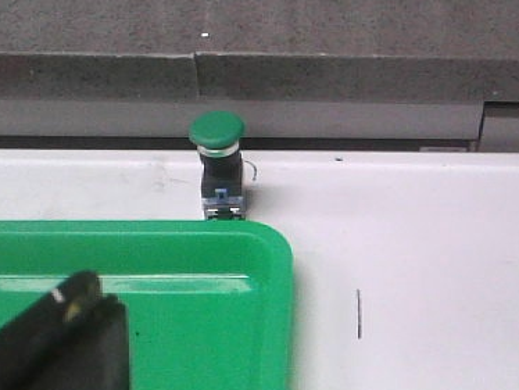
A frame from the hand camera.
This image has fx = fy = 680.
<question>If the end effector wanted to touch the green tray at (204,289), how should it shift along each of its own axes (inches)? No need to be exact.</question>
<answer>Shift 3in left, 7in down and 11in forward.</answer>
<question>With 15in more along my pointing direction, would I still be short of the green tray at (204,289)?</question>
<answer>No</answer>
